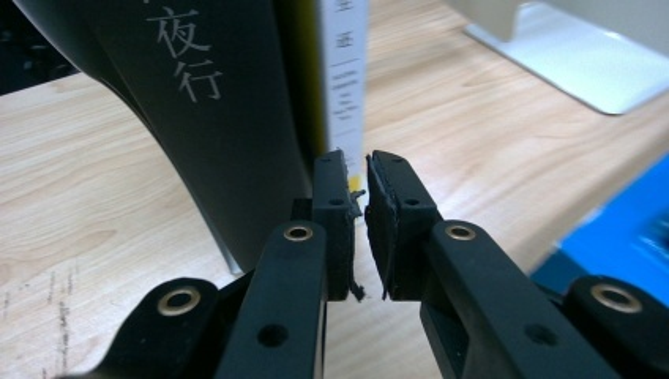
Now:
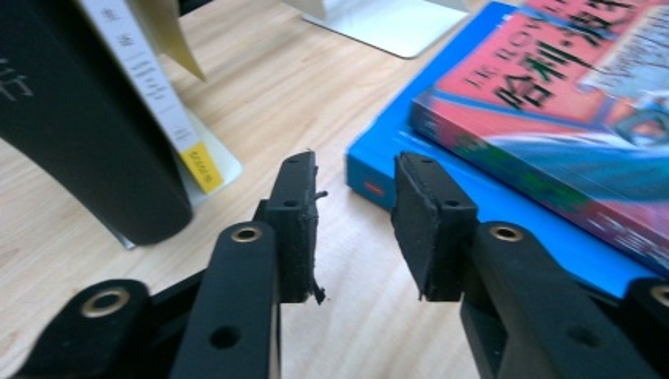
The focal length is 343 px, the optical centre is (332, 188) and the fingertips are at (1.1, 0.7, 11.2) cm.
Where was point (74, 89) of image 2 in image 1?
[268, 97]
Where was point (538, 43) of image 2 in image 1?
out of view
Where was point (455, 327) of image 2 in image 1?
out of view
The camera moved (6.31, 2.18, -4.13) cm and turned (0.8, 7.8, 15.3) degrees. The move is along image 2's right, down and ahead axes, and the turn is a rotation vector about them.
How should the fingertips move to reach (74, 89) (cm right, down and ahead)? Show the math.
Same point in image 1: (268, 97)
Lens distortion: small
Without the rotation = (268, 97) rotated by (-0.8, -7.8, -15.3) degrees = (197, 126)
Parallax in x = 197 - 74 = 123 px
Pixels from centre = 197 - 332 = -135 px
Depth = (focal length × move right - pixels from centre × move ahead) / parallax = (343 × 6.31 - (-135) × (-4.13)) / 123 = (2164.33 - 557.55) / 123 = 1606.78 / 123 = 13.1 cm
Right of the camera = (x - centre x) × depth / focal length = (74 - 332) × 13.1 / 343 = -9.9 cm
Down from the camera = (y - centre y) × depth / focal length = (89 - 188) × 13.1 / 343 = -3.8 cm
Offset = (right, down, depth) - fingertips = (-9.9, -3.8, 13.1) - (1.1, 0.7, 11.2) = (-11.0, -4.5, 1.9) cm
Between the fingers? no
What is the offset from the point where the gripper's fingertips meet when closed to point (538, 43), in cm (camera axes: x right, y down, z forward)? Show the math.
Same point in image 1: out of view, so can't triangulate
Depth ≈ 18.0 cm
Right of the camera = (x - centre x) × depth / focal length = (538 - 332) × 18.0 / 343 = 10.8 cm
Down from the camera = (y - centre y) × depth / focal length = (43 - 188) × 18.0 / 343 = -7.6 cm
Offset = (right, down, depth) - fingertips = (10.8, -7.6, 18.0) - (1.1, 0.7, 11.2) = (9.7, -8.3, 6.8) cm
Between the fingers? no
